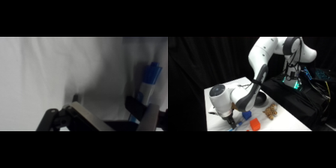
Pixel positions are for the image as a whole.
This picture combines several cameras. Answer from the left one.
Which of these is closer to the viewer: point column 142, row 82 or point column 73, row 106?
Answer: Point column 73, row 106.
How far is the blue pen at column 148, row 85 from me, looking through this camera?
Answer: It's 0.120 m away.
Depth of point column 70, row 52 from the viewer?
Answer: Looks like 0.136 m.
